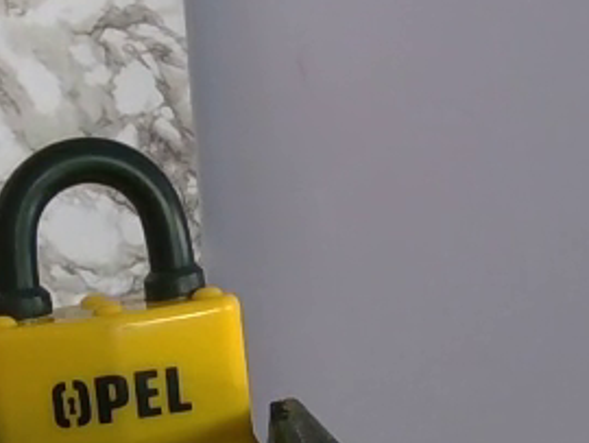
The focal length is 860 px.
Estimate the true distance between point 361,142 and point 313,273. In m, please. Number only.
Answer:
0.110
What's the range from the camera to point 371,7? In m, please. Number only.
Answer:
0.687
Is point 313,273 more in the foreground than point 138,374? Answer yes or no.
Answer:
no
